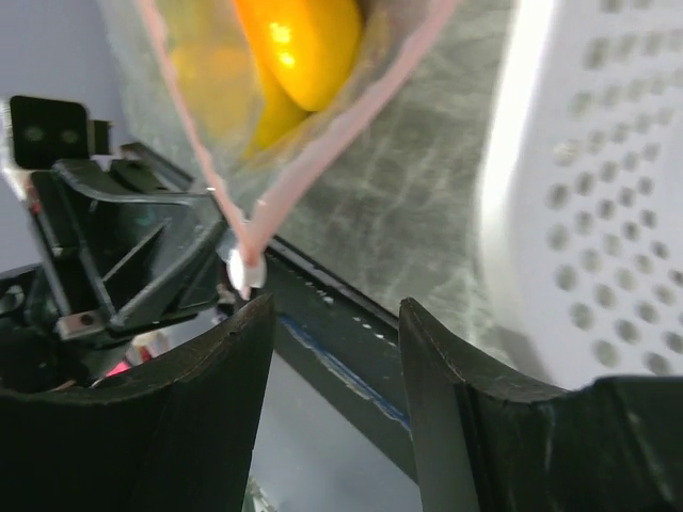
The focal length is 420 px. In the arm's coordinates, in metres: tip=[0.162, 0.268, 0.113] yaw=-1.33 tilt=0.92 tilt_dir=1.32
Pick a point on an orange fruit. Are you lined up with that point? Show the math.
Orange fruit: pixel (305, 43)
Spot straight below the gripper: (497, 228)
Error right in the image ≈ -0.087 m
Error up in the image ≈ 0.082 m
Image right, in the arm's axes = (cos(yaw), sin(yaw)) = (cos(-1.33), sin(-1.33)) = (0.238, -0.971)
Image up, in the arm's axes = (-sin(yaw), cos(yaw)) = (0.971, 0.238)
Move = error right × image right + error up × image up = -0.087 × (0.238, -0.971) + 0.082 × (0.971, 0.238) = (0.059, 0.104) m
New position = tip + move = (0.162, 0.268) + (0.059, 0.104) = (0.221, 0.372) m
Distance to move = √(0.059² + 0.104²) = 0.120 m
Lined up (within 0.02 m)? 0.120 ≥ 0.02, so no
